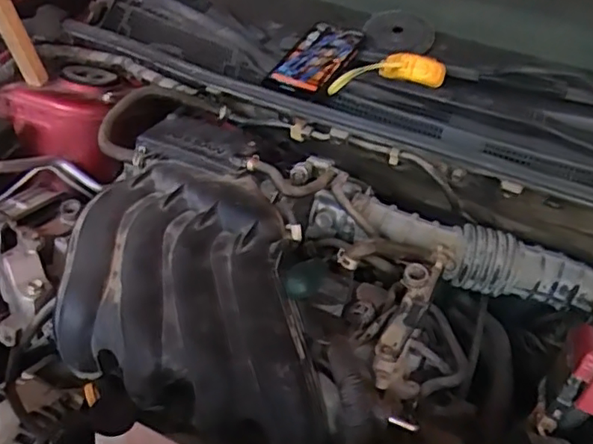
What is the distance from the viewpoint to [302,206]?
766mm

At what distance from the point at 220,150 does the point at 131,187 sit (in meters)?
0.121

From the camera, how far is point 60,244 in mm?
732

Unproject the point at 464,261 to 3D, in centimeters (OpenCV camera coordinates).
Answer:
(20.2, 4.8, 72.3)

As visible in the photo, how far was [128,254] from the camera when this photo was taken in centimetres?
63.9

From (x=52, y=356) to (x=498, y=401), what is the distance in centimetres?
55.5

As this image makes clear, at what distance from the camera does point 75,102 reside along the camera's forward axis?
2.955 ft

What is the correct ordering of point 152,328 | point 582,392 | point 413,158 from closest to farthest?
point 582,392, point 152,328, point 413,158

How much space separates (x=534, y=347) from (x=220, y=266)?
498 millimetres

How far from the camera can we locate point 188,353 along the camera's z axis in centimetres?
57.1

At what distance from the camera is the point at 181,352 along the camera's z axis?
0.572 metres

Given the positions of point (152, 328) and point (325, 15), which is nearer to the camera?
point (152, 328)

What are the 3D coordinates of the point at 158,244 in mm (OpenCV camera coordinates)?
(-152, 25, 652)

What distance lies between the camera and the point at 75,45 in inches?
35.84

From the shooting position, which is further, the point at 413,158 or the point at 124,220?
the point at 413,158

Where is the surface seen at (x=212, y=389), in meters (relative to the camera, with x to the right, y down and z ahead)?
(-0.081, 0.162, 0.566)

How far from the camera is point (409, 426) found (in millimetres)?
566

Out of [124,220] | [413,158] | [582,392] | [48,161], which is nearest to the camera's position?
[582,392]

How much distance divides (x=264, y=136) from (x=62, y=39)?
338mm

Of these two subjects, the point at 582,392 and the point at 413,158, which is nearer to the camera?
the point at 582,392

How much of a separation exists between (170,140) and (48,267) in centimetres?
21.7

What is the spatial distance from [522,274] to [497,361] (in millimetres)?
125

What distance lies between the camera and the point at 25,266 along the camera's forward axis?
0.669 metres
